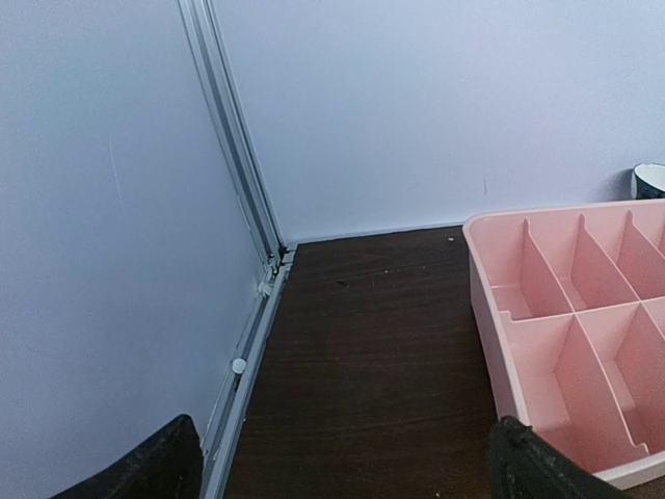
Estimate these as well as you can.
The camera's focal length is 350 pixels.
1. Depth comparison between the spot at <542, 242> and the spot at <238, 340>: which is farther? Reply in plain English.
The more distant is the spot at <238, 340>.
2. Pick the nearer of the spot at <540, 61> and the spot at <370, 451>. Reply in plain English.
Going with the spot at <370, 451>.
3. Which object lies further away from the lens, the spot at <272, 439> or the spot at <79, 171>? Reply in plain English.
The spot at <272, 439>, it's more distant.
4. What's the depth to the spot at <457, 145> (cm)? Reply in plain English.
41.6 cm or so.
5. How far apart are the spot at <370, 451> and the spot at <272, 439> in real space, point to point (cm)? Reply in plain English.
Looks like 7.8 cm.
